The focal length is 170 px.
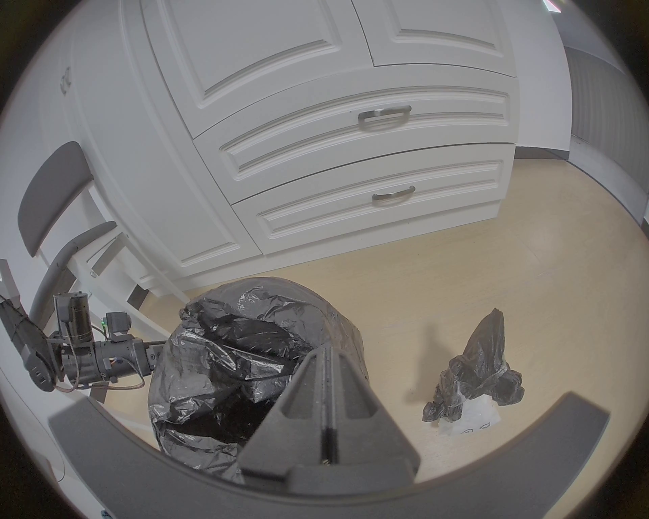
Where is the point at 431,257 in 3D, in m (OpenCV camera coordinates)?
(0.292, -0.007, 0.433)

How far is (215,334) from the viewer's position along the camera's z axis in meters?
0.187

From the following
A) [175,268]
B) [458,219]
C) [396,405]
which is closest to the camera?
[396,405]

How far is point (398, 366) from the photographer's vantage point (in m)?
0.287

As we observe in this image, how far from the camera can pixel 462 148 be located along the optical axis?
30.6 cm

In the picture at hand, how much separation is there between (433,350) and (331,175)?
421 mm

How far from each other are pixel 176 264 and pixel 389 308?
73.6 centimetres

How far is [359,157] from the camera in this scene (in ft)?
1.113

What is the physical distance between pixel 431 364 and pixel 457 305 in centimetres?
14.5

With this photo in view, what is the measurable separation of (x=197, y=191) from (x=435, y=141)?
57.9 cm

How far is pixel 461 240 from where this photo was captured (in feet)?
1.432

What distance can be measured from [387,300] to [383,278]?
67mm

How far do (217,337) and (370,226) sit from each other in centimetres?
42.5

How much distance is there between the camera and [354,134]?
0.307m

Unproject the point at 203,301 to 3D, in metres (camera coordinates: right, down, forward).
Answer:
(-0.141, 0.048, 0.177)

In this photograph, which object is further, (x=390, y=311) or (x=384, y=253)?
(x=384, y=253)

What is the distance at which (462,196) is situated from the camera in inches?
15.46

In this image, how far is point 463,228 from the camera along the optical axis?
0.465m

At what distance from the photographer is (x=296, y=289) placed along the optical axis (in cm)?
15.9

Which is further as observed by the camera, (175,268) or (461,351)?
(175,268)

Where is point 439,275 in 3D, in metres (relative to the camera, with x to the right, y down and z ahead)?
(0.287, 0.038, 0.389)

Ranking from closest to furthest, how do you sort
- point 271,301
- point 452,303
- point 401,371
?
point 271,301 → point 401,371 → point 452,303

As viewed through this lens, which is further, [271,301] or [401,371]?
[401,371]
